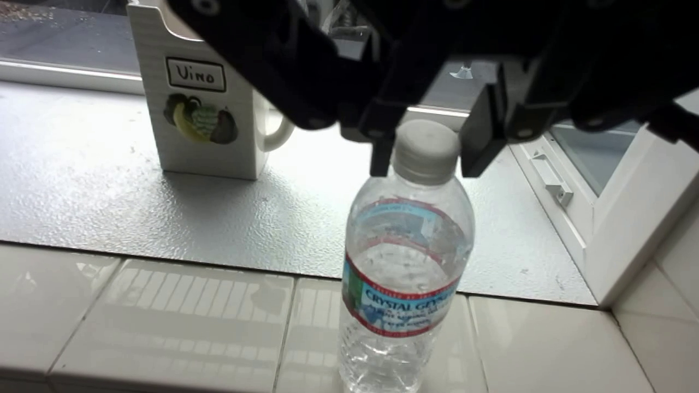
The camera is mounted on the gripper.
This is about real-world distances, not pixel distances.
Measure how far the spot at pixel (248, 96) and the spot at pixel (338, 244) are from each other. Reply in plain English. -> The spot at pixel (338, 244) lies at a distance from the spot at pixel (248, 96) of about 21.2 centimeters.
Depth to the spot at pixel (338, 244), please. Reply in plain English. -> The spot at pixel (338, 244) is at a depth of 48.5 centimeters.
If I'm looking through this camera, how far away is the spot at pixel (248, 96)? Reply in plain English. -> From the look of it, the spot at pixel (248, 96) is 48.9 centimeters from the camera.
